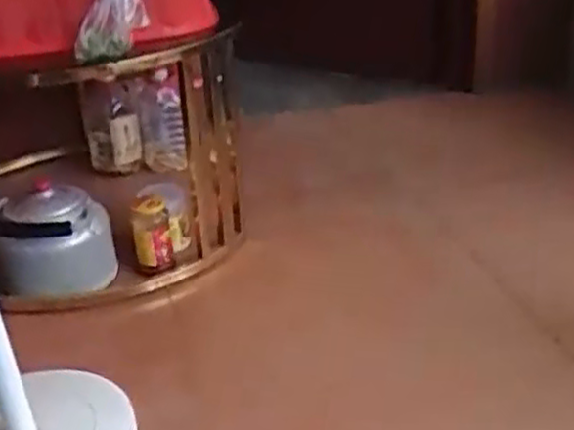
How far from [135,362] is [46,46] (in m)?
0.534

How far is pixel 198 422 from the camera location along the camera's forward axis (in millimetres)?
1163

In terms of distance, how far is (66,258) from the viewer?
52.68 inches

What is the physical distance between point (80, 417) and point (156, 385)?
0.566ft

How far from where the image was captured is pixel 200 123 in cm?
145.3

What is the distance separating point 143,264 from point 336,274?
438mm

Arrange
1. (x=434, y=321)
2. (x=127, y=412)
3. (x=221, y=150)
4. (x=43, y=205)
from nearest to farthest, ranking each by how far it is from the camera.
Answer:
(x=127, y=412)
(x=434, y=321)
(x=43, y=205)
(x=221, y=150)

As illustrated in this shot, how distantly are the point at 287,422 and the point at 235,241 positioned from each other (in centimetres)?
51.5

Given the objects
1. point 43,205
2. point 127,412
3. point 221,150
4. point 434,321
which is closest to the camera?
point 127,412

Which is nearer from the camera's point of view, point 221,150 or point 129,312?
point 129,312

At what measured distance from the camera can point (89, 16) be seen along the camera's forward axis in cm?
112.3

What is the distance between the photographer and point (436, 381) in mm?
1131

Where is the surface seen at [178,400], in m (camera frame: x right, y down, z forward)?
(-0.175, 0.299, 1.196)

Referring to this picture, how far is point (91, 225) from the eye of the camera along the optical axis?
4.258ft

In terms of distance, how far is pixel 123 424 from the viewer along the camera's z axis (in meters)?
1.057

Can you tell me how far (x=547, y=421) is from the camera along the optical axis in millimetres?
1096

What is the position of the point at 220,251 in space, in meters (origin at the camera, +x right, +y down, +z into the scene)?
(-0.128, 0.071, 1.428)

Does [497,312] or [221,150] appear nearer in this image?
[497,312]

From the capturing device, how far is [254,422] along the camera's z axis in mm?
1149

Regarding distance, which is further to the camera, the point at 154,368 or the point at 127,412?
the point at 154,368

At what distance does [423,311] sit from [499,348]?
0.137m

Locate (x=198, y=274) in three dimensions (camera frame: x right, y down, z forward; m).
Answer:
(-0.168, 0.113, 1.420)

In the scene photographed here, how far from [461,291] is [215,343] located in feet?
1.399
